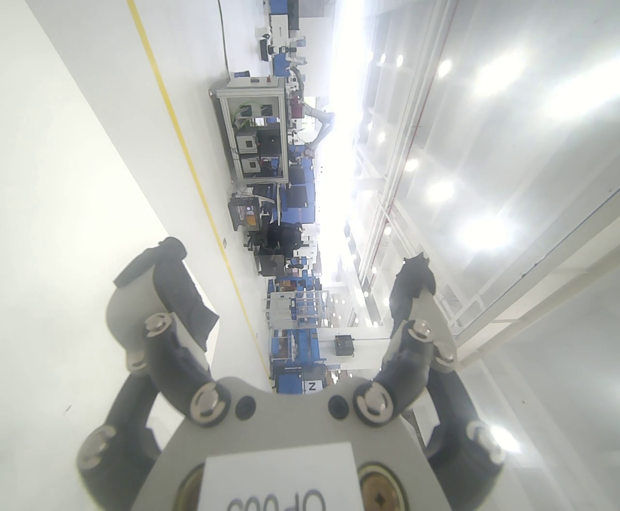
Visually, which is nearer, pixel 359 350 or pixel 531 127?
pixel 531 127

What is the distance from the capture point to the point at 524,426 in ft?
13.788

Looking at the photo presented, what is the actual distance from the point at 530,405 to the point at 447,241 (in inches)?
142.53

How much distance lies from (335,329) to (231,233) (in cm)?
505.2

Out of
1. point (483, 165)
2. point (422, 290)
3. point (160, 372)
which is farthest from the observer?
point (483, 165)

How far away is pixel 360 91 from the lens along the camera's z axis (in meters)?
6.539

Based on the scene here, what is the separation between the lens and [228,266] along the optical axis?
2.952 metres

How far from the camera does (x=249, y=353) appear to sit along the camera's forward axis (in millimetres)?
3870

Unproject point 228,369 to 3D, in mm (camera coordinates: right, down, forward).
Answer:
(-914, 1532, 2849)

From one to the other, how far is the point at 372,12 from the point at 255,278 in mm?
7310

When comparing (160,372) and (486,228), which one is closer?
(160,372)

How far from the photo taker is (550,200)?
148.70 inches

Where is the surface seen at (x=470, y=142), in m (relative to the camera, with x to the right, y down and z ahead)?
(3.846, -2.486, 4.818)

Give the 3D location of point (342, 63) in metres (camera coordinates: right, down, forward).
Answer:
(1.228, -5.245, 5.953)

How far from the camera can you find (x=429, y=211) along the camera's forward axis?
236.24 inches

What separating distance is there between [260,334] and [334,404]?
17.267 feet

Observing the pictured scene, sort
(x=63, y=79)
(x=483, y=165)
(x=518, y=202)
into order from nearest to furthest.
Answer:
(x=63, y=79) < (x=518, y=202) < (x=483, y=165)

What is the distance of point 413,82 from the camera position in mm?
5711

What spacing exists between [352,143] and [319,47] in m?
2.647

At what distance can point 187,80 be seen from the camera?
204.3 centimetres

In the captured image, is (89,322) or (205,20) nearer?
(89,322)

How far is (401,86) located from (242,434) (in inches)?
329.46

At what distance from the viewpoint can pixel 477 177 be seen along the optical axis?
475.4 centimetres
